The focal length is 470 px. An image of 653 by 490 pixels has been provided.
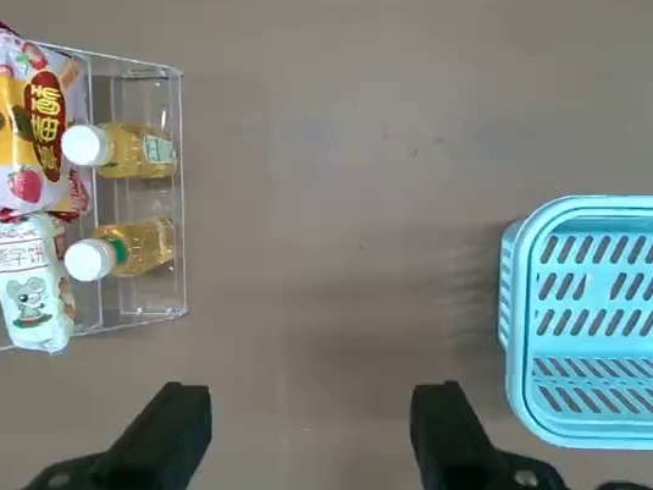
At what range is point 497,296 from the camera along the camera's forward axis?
0.598m

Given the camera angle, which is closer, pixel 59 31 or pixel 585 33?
pixel 585 33

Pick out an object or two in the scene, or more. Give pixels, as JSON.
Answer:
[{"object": "clear shelf", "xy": [147, 92]}]

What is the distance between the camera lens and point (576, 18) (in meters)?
0.551

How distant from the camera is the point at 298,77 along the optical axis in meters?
0.586

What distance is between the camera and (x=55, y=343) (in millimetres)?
486

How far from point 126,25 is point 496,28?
45.7cm

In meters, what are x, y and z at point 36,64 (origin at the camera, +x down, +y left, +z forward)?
(-0.173, 0.278, 0.459)

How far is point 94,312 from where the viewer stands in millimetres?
566

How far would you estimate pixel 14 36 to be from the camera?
17.28 inches

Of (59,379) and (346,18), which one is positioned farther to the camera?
(59,379)

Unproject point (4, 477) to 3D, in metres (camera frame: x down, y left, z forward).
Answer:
(0.328, 0.454, 0.681)

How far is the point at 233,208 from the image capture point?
0.611 m

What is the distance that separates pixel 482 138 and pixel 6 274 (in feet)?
1.770

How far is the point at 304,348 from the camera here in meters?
0.625

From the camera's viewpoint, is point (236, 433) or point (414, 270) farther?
point (236, 433)

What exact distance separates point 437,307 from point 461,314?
0.108 ft

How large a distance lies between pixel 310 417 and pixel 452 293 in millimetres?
251
